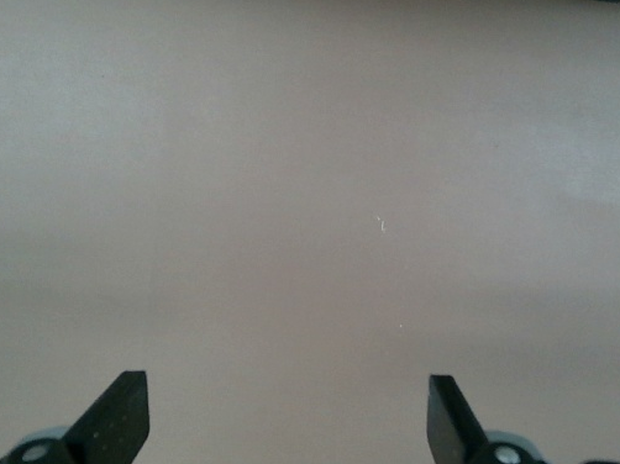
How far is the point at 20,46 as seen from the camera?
21.37 inches

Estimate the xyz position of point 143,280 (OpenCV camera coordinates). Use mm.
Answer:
(-195, 57, 571)

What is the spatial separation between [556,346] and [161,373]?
47.8cm

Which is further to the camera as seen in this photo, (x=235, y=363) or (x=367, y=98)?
(x=235, y=363)

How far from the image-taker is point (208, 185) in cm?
55.8

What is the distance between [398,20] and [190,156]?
286 millimetres

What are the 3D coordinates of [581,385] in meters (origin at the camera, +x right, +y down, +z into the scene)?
(0.332, 0.188, 0.580)

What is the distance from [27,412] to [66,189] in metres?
0.274

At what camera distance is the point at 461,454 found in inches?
4.52

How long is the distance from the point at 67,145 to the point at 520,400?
2.035ft

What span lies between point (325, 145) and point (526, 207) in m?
0.250

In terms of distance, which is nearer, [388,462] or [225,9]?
[225,9]

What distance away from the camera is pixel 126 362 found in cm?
58.2

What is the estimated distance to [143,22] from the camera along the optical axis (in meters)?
0.538

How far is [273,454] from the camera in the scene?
59.4 centimetres

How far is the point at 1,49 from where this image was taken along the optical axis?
0.543m

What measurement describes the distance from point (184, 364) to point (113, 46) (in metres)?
0.381

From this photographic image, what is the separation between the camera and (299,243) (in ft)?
1.851

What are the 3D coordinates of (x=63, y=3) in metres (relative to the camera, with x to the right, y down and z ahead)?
(-0.281, -0.261, 0.537)

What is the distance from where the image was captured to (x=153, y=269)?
570 mm
